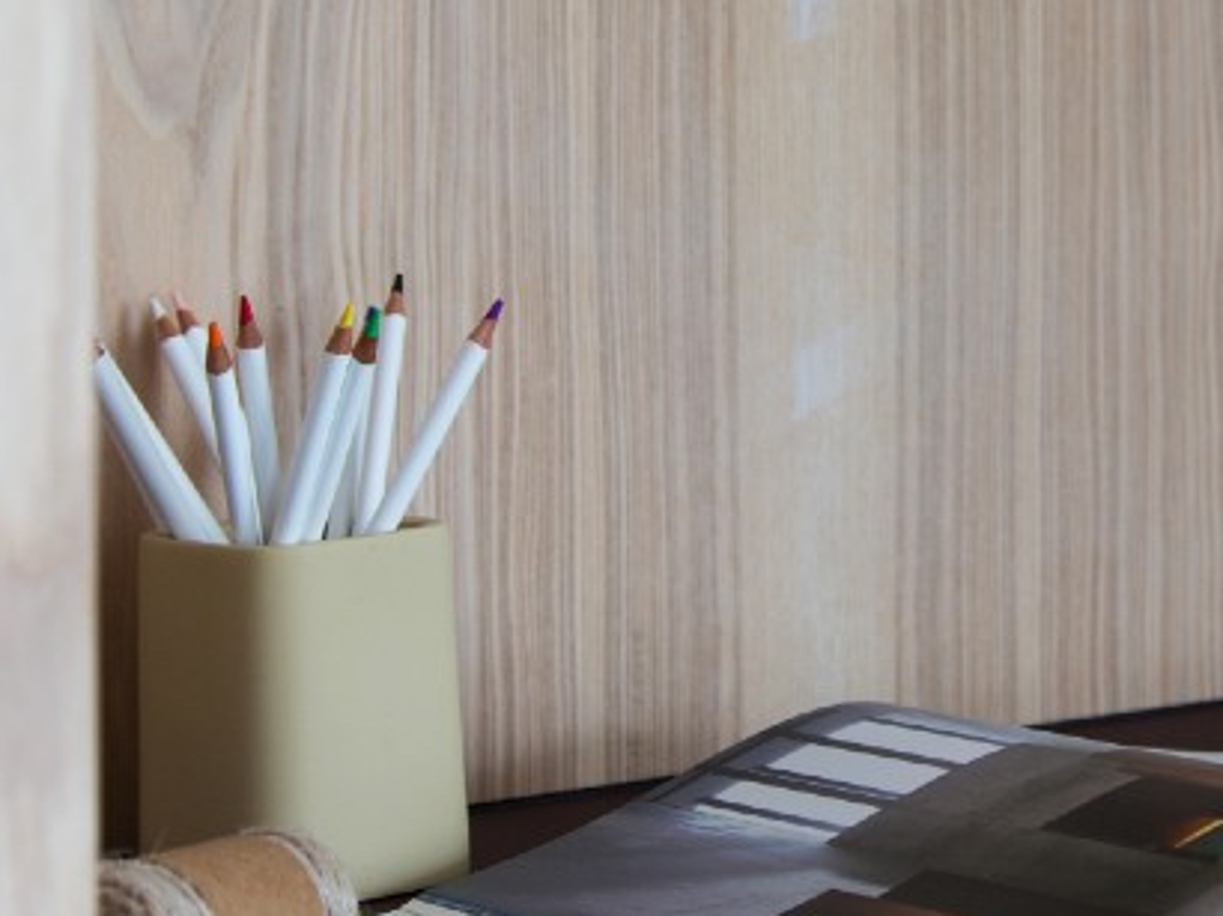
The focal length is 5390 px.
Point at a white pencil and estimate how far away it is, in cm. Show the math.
Pixel: (383, 413)
Edge pixels: (365, 535), (401, 275)
Apparent span = √((401 - 365)² + (535 - 275)²) = 262 px
Actual span ≈ 8.2 cm
Depth = focal length × actual span / apparent span = 5390 × 8.2 / 262 = 168.7 cm
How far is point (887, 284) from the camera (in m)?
1.92
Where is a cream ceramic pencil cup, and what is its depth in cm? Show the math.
Pixel: (305, 699)
Edge pixels: (141, 562), (466, 848)
Apparent span = √((466 - 141)² + (848 - 562)²) = 433 px
Actual span ≈ 13.3 cm
Depth = focal length × actual span / apparent span = 5390 × 13.3 / 433 = 165.6 cm
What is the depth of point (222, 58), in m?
1.74
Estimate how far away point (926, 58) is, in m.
1.94
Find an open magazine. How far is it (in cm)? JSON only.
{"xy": [1137, 890], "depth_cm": 153.7}
